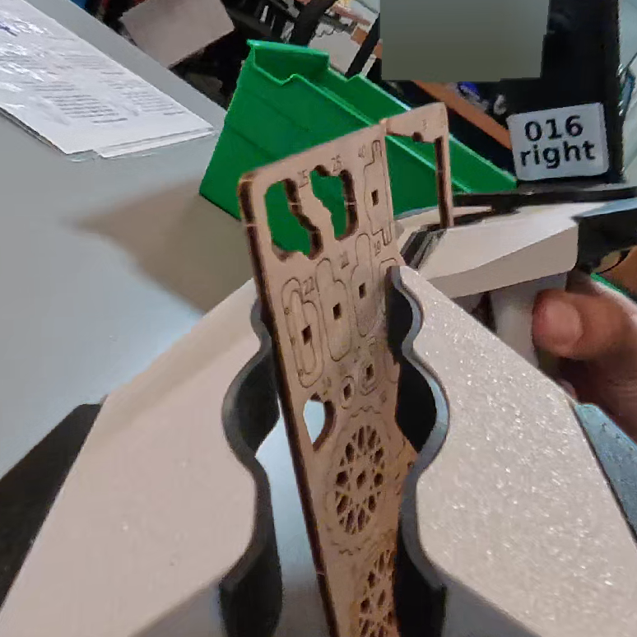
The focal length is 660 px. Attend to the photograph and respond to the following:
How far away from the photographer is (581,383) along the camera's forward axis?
25.6cm

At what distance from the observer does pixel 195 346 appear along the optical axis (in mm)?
107

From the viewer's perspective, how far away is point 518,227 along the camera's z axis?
185mm

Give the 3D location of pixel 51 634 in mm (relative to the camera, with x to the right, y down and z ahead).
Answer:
(-26, 31, 65)

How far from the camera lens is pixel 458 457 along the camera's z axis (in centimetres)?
8.4

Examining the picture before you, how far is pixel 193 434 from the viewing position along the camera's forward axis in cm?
8.9

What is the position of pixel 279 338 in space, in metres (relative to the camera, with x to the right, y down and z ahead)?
(-0.006, 0.004, 0.115)

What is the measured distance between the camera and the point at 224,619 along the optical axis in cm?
6.9

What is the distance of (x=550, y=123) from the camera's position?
27.6cm

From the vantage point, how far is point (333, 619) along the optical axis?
0.136 meters

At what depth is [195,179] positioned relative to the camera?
0.473 m
